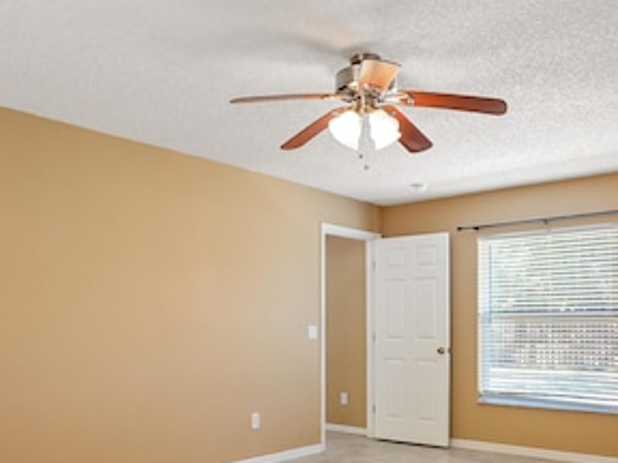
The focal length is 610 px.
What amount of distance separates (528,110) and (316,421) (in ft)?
11.1

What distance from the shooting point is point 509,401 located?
18.0 ft

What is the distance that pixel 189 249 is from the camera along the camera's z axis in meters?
4.80

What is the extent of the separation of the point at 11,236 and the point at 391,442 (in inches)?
160

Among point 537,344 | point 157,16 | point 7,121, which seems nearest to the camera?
point 157,16

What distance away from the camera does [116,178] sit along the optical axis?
4413 mm

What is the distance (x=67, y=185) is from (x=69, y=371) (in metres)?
1.23

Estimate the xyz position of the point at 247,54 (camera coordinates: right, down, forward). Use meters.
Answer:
(-0.29, -0.84, 3.07)

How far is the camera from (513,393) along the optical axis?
5570 millimetres

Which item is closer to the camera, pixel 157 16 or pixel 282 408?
pixel 157 16

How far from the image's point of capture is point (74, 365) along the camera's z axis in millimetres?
4007

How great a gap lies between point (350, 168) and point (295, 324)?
4.94 ft

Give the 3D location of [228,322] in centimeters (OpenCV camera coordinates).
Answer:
(-65, 77, 497)

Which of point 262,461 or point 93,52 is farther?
point 262,461

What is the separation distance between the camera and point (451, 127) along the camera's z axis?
4045 mm

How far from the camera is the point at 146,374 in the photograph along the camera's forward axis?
4373 millimetres

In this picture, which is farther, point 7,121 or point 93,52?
point 7,121

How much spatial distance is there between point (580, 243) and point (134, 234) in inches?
149

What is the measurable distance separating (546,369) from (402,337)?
1420 mm

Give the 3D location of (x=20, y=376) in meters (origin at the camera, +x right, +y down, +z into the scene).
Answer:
(-1.78, 0.91, 3.75)

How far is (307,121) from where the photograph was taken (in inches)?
157

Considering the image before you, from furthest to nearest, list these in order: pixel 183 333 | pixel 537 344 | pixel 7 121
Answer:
pixel 537 344
pixel 183 333
pixel 7 121

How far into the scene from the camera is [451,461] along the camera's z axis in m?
5.12
